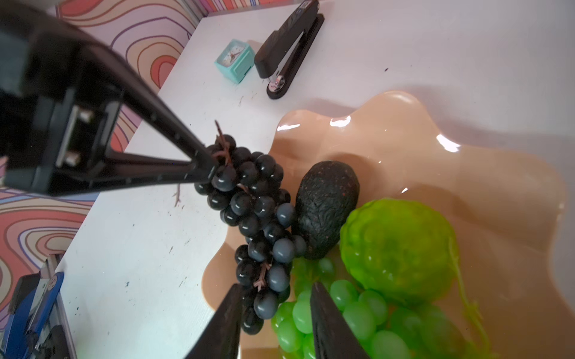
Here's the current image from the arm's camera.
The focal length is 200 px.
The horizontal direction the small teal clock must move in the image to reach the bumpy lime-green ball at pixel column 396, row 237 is right.
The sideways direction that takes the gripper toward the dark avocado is right.
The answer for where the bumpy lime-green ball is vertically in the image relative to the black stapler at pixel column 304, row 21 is down.
